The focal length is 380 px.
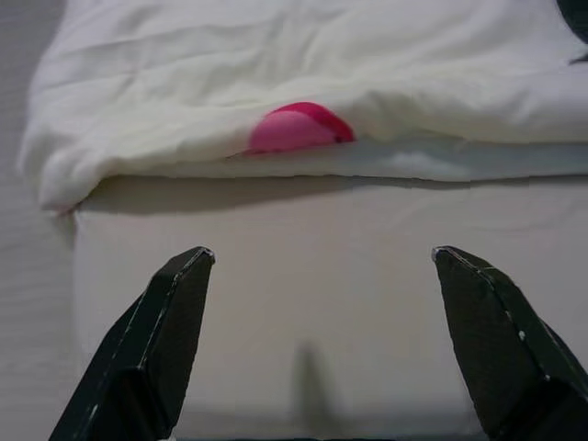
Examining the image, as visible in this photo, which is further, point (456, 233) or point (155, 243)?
point (155, 243)

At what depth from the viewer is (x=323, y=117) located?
17.2 cm

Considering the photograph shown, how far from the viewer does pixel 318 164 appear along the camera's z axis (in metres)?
0.193

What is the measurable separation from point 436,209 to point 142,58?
0.638 ft

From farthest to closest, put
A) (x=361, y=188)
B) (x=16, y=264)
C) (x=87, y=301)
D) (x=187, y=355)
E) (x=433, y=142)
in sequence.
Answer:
(x=16, y=264), (x=87, y=301), (x=361, y=188), (x=433, y=142), (x=187, y=355)

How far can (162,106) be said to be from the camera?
0.213 meters

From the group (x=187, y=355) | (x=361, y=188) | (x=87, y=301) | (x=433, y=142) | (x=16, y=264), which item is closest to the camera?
(x=187, y=355)

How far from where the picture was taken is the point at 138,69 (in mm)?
229

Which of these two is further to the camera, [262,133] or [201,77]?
[201,77]

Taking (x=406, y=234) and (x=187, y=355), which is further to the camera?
(x=406, y=234)

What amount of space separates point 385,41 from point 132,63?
153mm

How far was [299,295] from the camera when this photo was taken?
0.186 meters

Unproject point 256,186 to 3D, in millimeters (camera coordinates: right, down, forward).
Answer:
(-22, -19, 208)

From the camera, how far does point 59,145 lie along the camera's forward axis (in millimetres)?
226

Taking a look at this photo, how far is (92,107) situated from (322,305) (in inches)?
7.18

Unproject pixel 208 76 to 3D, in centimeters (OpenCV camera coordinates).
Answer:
(-5.0, -8.1, 21.1)

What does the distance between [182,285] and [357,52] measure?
157 mm

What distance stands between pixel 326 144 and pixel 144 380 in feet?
0.464

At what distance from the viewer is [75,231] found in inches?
9.52

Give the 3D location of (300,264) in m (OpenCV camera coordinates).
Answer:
(0.002, 0.022, 0.190)

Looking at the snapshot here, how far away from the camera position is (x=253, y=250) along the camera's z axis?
19.8 cm

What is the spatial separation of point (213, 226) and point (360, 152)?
0.290 ft

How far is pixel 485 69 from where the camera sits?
17.6cm
